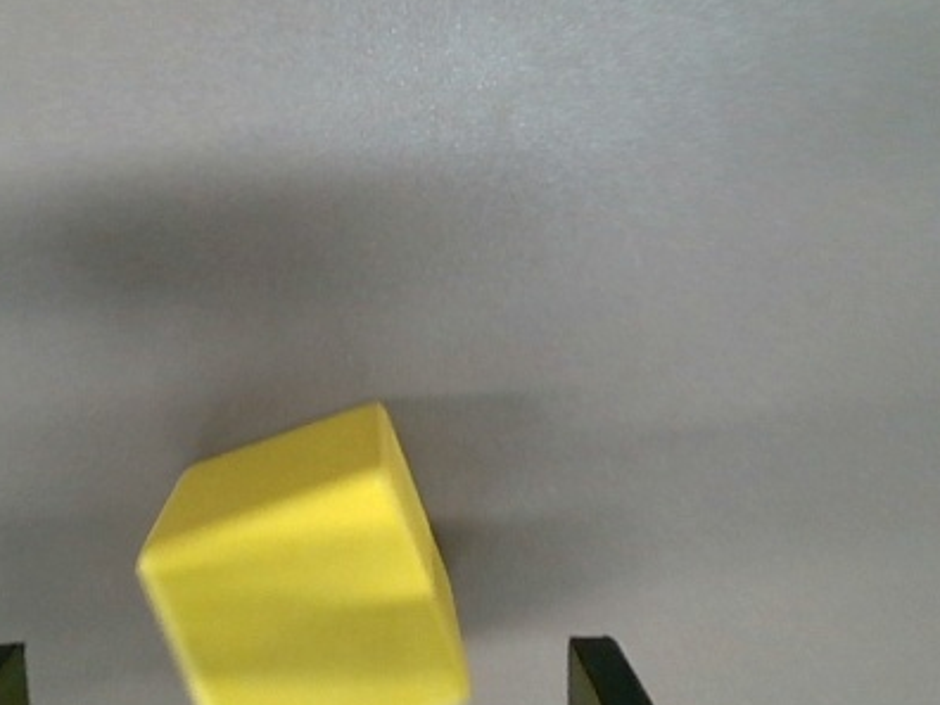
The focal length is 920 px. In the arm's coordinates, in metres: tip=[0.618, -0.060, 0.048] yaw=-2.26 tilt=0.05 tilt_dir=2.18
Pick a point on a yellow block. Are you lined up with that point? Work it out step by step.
Yellow block: pixel (293, 578)
Spot straight below the gripper: (299, 654)
Gap right in the picture ≈ -0.001 m
Gap up in the picture ≈ 0.015 m
Picture right, in the arm's axes = (cos(yaw), sin(yaw)) = (cos(-2.26), sin(-2.26)) = (-0.636, -0.772)
Picture up, in the arm's axes = (-sin(yaw), cos(yaw)) = (0.772, -0.636)
Move = gap right × picture right + gap up × picture up = -0.001 × (-0.636, -0.772) + 0.015 × (0.772, -0.636) = (0.012, -0.009) m
Goal = tip + move = (0.618, -0.060) + (0.012, -0.009) = (0.630, -0.069) m
Length of the move = √(0.012² + (-0.009)²) = 0.015 m
Lined up (within 0.02 m)? 0.015 < 0.02, so yes
